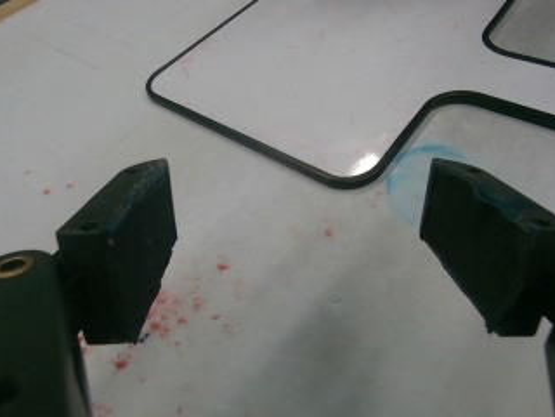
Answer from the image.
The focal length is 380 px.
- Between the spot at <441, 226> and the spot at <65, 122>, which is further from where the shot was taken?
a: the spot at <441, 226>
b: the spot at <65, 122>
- b
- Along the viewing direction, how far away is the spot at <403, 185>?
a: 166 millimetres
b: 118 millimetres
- a
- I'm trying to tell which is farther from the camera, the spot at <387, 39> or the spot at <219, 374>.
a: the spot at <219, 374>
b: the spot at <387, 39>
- b
